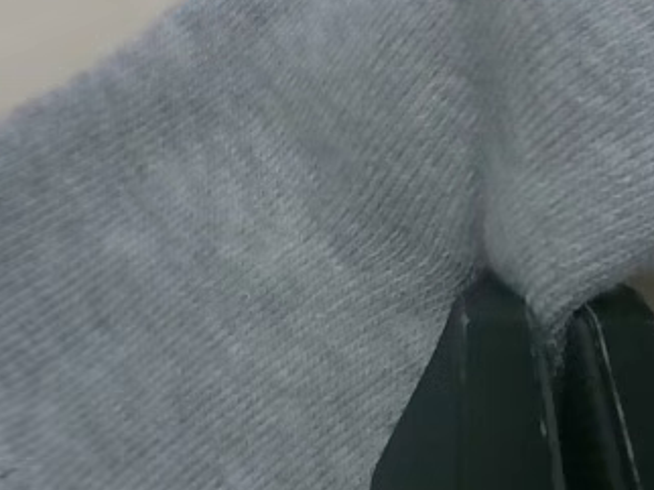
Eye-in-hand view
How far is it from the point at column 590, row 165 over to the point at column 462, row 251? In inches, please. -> Around 0.8 inches, point to point.
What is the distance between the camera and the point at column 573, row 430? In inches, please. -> I'd say 2.7 inches.
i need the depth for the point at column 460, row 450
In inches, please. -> 2.5 inches or so.
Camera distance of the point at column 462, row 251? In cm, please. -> That's 8.9 centimeters.
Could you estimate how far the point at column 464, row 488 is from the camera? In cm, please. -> 6.1 centimeters.
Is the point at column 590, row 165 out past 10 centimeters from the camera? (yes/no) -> No.
